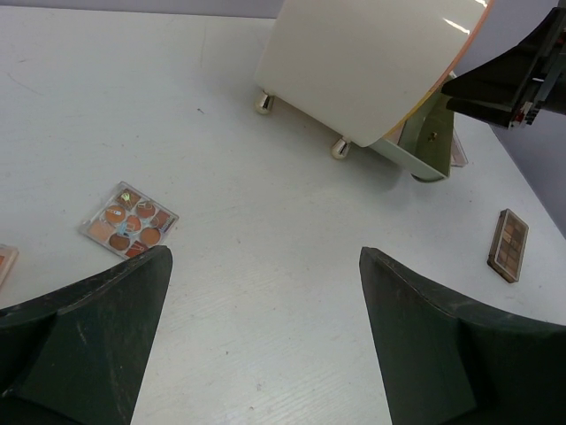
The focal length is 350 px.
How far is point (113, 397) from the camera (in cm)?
10.0
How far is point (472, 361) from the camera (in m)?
0.064
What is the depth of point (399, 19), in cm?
31.2
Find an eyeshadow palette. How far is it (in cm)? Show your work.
Location: (133, 223)
Edges: (111, 250), (146, 196)
Span in pixels = √((146 − 111)² + (250 − 196)²) = 64 px
Real span ≈ 6.7 cm
Distance from the camera = focal length × real span ÷ span in pixels = 350 × 6.7 ÷ 64 = 36.6 cm
